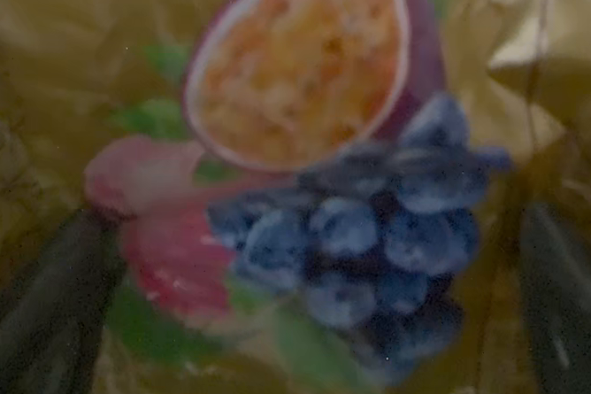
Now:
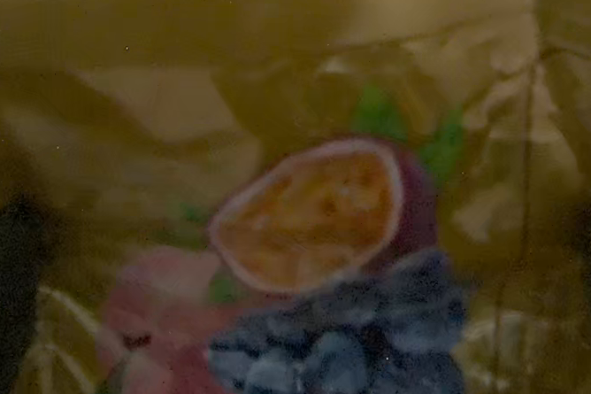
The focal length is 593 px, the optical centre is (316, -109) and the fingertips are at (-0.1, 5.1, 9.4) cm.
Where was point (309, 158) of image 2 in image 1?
out of view
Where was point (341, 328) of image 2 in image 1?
[349, 195]
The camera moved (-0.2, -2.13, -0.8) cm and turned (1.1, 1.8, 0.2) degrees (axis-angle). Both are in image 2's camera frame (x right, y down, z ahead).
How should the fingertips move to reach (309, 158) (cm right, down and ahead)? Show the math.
Same point in image 1: out of view, so can't triangulate
Depth by eye ≈ 7.7 cm
Right of the camera ≈ -0.1 cm
Down from the camera ≈ 3.2 cm
Offset = (right, down, depth) − fingertips = (-0.1, 3.2, 7.7) − (-0.1, 5.1, 9.4) = (0.0, -1.9, -1.7) cm
Between the fingers? no
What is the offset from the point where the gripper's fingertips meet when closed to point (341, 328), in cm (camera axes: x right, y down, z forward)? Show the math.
Same point in image 1: (349, 195)
Lens distortion: small
Without the rotation = (349, 195) rotated by (-1.1, -1.8, -0.2) degrees = (332, 209)
Shift in y = 209 − 328 = -119 px
Pixels from centre = 209 − (-109) = 318 px
Depth = (focal length × move down − pixels from centre × move ahead) / shift = (593 × (-2.13) − 318 × (-0.8)) / (-119) = (-1263.09 − (-254.4)) / (-119) = -1008.69 / (-119) = 8.5 cm
Right of the camera ≈ 0.4 cm
Down from the camera ≈ 5.8 cm
Offset = (right, down, depth) − fingertips = (0.4, 5.8, 8.5) − (-0.1, 5.1, 9.4) = (0.5, 0.7, -0.9) cm
Between the fingers? yes
